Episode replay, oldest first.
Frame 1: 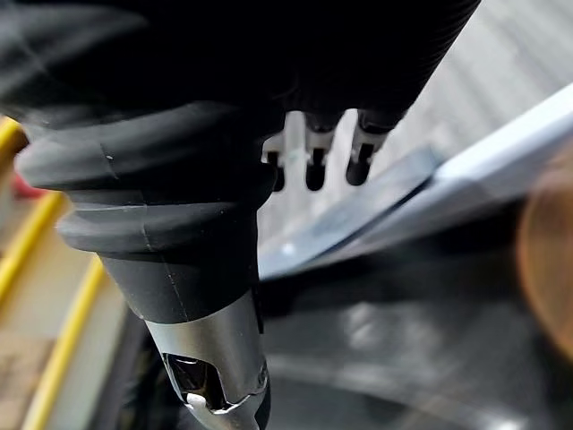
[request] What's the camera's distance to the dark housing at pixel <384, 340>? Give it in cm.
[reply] 12.8
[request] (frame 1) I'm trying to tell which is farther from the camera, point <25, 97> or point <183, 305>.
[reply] point <183, 305>
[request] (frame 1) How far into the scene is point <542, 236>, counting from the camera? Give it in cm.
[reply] 9.6
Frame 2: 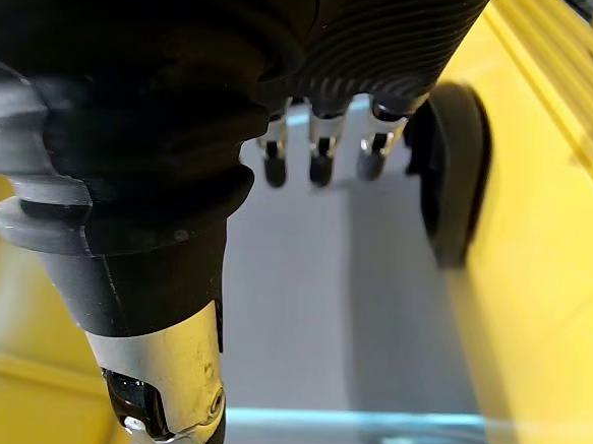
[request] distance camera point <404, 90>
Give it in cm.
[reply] 10.2
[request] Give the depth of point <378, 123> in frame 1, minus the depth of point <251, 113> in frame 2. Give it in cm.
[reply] 5.8
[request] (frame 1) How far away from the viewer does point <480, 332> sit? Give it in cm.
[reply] 10.3
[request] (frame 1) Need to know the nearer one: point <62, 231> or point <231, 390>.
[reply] point <62, 231>
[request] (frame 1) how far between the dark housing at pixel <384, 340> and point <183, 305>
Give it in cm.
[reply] 10.0
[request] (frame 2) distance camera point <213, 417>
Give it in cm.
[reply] 9.4
